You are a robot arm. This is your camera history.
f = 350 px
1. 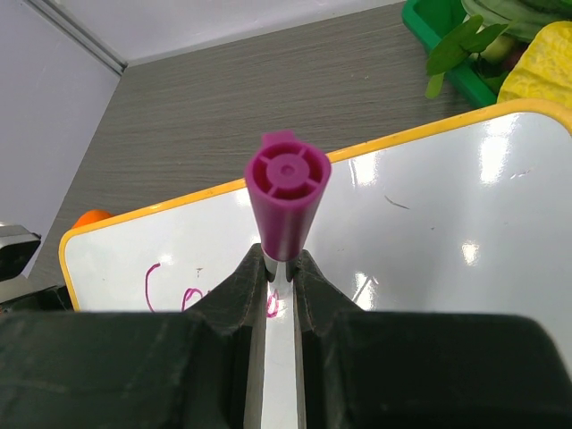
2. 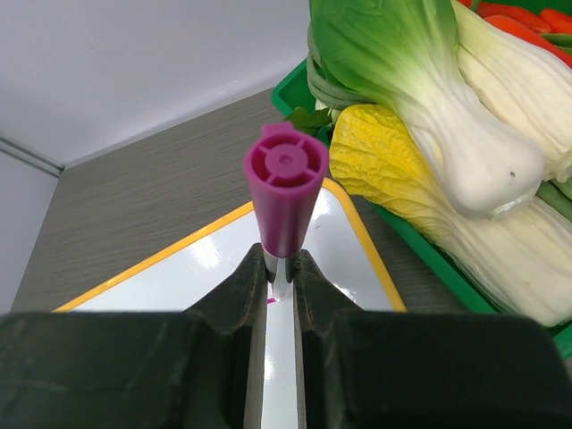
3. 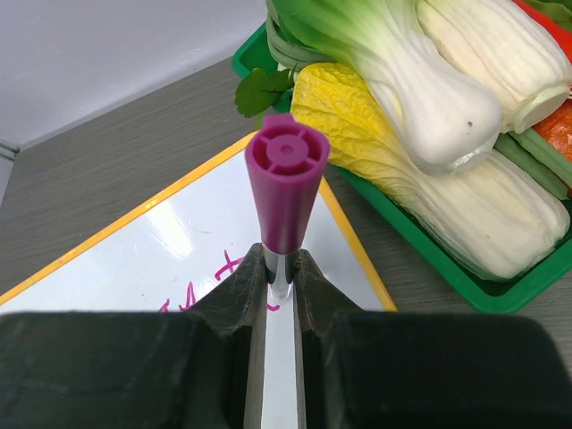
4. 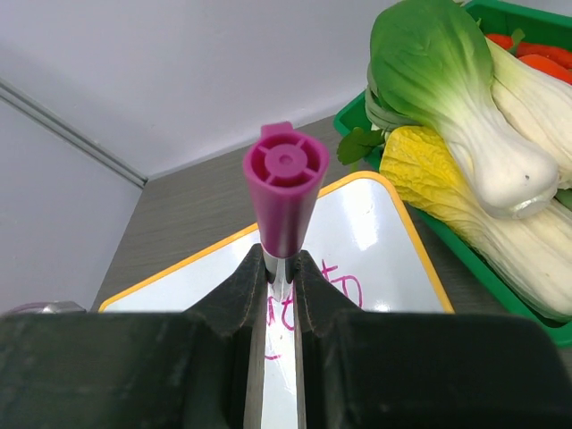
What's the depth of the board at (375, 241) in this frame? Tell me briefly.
Maybe 257 mm.
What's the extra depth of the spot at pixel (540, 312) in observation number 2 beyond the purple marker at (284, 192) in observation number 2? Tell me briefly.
by 155 mm
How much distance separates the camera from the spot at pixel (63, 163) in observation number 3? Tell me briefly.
Approximately 620 mm.
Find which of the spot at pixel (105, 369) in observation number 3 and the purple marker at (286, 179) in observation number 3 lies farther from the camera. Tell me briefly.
Farther: the purple marker at (286, 179) in observation number 3
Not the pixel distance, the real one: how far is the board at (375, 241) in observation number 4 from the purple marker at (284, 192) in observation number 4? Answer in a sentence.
My estimate is 210 mm.
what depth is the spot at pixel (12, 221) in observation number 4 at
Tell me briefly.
Roughly 704 mm.
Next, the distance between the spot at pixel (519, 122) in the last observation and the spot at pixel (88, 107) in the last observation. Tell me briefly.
Roughly 787 mm.
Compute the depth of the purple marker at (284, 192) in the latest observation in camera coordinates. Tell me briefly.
Around 58 mm.
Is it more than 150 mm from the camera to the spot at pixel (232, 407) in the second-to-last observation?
No
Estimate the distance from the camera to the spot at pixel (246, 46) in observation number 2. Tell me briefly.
Estimated at 507 mm.
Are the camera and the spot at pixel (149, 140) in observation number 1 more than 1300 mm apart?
No
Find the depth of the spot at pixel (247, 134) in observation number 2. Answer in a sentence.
The camera is 506 mm from the spot at pixel (247, 134) in observation number 2.
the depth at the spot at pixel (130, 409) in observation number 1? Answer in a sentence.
It's about 29 mm away.
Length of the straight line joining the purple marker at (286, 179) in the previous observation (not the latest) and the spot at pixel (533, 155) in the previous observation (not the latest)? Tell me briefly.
Close to 231 mm.
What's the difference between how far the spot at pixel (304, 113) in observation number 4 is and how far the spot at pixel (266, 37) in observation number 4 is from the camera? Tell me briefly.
Just about 125 mm.
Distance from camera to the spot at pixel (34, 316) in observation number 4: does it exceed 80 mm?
No
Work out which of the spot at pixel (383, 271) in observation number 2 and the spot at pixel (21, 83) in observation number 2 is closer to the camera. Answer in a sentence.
The spot at pixel (383, 271) in observation number 2 is closest.
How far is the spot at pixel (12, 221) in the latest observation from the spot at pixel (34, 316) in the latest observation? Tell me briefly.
About 855 mm apart.
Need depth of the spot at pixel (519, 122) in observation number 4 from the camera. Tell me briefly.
Depth: 268 mm.
